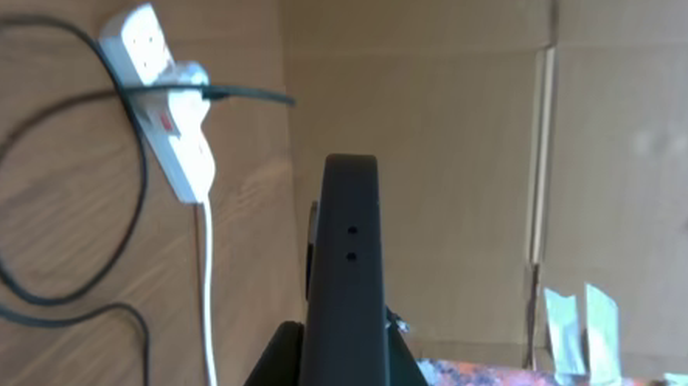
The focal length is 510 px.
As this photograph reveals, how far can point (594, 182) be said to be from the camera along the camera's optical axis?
2.882 ft

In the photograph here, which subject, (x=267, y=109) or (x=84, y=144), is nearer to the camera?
(x=84, y=144)

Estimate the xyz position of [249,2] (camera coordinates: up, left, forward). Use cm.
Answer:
(28.5, 14.2, 73.2)

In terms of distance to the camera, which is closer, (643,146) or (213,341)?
(213,341)

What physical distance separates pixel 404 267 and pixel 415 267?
0.068ft

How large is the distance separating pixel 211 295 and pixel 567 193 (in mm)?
622

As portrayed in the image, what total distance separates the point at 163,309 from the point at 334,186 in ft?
1.507

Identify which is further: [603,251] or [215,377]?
[603,251]

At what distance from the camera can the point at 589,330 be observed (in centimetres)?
97.5

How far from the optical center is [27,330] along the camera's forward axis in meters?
0.335

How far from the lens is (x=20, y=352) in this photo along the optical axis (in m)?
0.330

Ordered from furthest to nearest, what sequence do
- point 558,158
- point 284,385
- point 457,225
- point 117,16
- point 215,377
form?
point 457,225
point 558,158
point 215,377
point 117,16
point 284,385

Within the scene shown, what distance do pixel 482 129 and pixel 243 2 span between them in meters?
0.450

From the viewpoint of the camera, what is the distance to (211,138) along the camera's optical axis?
0.615 m

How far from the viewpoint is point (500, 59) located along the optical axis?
0.836m

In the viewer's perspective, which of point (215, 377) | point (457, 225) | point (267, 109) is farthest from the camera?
point (457, 225)

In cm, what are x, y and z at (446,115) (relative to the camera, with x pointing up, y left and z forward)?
(13.5, -17.6, 88.0)

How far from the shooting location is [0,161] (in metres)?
0.309

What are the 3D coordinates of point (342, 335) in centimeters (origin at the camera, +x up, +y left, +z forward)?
(-2.2, 0.0, 7.8)

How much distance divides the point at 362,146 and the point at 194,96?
0.507 meters

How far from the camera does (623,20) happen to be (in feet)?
2.588

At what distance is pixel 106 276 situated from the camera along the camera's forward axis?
419 mm

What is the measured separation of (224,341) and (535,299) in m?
0.595
